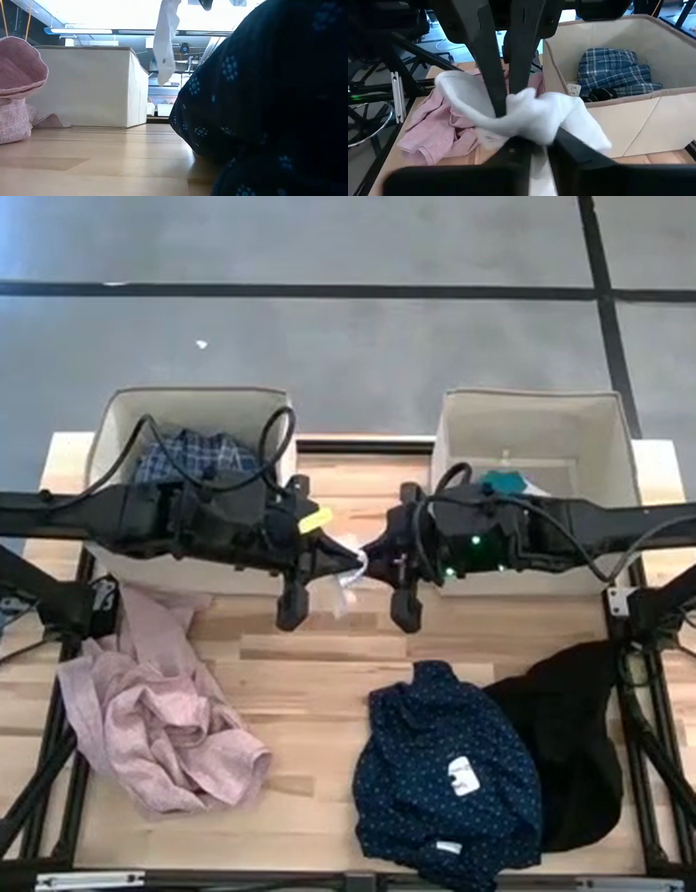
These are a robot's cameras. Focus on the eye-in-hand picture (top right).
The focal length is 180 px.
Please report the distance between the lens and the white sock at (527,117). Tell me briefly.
The camera is 7.8 centimeters from the white sock at (527,117).

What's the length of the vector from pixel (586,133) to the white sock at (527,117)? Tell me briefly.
About 5.2 centimeters, straight-line.

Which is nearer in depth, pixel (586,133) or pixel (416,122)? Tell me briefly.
Should be pixel (586,133).

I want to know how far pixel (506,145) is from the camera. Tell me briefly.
7.2 centimeters, roughly.

